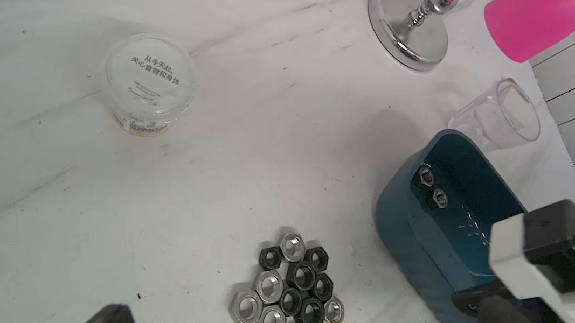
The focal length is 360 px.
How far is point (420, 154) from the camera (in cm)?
38.6
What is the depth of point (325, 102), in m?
0.437
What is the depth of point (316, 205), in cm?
37.5
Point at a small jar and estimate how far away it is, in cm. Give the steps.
Position in the image: (146, 67)
Edge pixels: (133, 36), (165, 127)
Span in pixels = √((165 − 133)² + (127 − 36)²) = 96 px
Physical span ≈ 7.2 cm
Depth = focal length × physical span ÷ span in pixels = 360 × 7.2 ÷ 96 = 27.0 cm
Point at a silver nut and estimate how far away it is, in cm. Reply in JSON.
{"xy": [247, 305], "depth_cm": 30.3}
